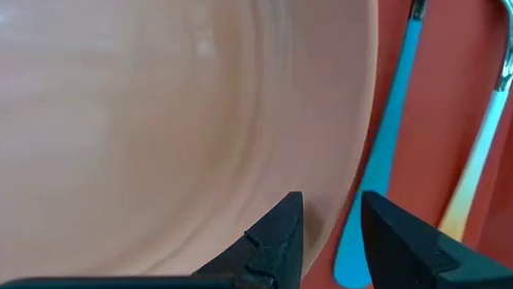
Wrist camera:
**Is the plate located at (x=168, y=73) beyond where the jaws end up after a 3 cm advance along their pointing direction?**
No

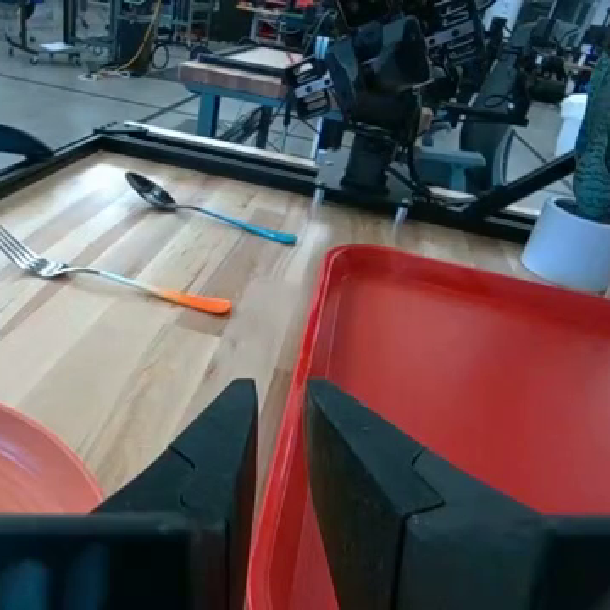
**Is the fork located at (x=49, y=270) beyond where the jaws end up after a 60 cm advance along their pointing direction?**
No

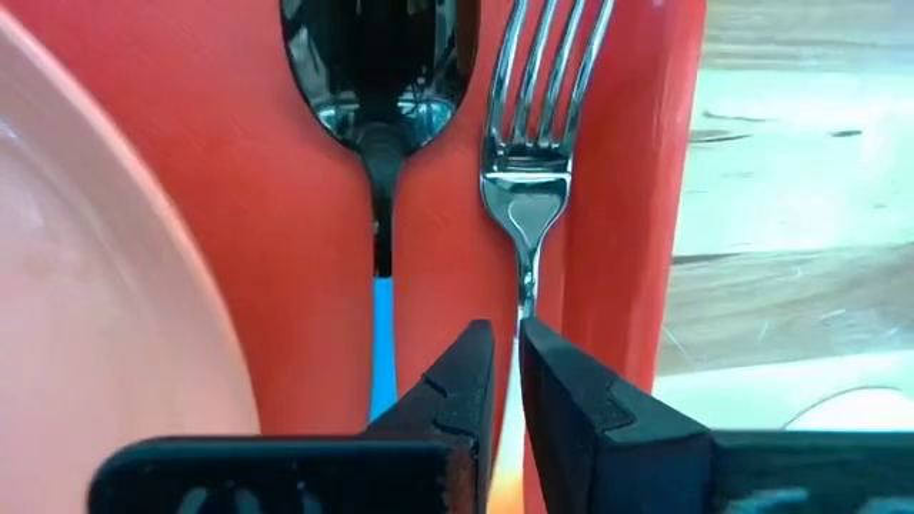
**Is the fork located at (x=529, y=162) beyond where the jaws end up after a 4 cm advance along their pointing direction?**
No

